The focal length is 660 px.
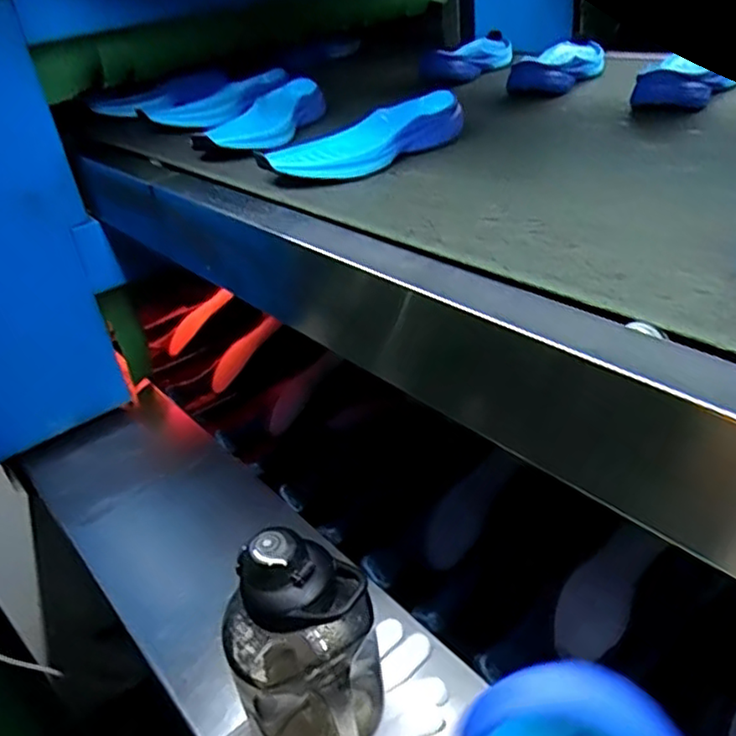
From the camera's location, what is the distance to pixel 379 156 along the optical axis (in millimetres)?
699

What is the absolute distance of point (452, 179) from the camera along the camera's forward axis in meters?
0.65

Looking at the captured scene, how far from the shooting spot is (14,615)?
43.50 inches

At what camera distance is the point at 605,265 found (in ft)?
1.48

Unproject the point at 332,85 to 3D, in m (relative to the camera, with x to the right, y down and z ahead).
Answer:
(-0.069, -0.545, 1.274)

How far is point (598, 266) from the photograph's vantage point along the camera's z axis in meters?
0.45

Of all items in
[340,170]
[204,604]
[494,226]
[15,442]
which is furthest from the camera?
[15,442]

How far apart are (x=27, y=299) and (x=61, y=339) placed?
110mm

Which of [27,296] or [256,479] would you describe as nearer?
[27,296]

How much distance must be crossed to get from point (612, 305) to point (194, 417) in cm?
95.4

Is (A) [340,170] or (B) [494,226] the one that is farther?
(A) [340,170]

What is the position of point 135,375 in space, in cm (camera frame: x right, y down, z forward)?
(-42.7, 1.5, 121.4)

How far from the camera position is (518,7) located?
4.770 feet

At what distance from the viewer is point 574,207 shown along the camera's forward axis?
0.55 metres

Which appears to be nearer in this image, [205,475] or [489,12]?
[205,475]

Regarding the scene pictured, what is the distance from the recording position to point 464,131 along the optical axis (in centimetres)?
79.7

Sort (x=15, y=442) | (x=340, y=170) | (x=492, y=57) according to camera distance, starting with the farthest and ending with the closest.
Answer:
1. (x=492, y=57)
2. (x=15, y=442)
3. (x=340, y=170)

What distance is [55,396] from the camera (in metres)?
0.96

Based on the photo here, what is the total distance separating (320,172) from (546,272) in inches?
12.04

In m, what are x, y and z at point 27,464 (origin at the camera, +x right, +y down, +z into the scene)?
(-0.516, 0.147, 1.001)

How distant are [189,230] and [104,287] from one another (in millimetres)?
350

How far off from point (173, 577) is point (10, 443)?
0.35 metres

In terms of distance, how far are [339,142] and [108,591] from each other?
2.031 ft
